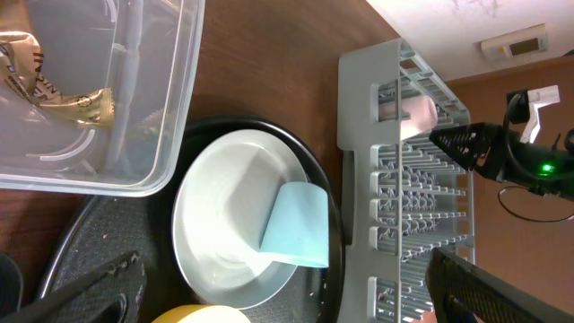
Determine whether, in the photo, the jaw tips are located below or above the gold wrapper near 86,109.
below

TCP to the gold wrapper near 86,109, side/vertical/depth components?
5.2 inches to the left; 0.8 inches up; 4.5 inches forward

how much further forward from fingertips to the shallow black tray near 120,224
4.7 inches

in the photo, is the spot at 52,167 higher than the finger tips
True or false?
true

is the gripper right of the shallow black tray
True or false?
true

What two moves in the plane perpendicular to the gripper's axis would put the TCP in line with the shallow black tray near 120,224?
5.4 inches to the left; 3.1 inches down

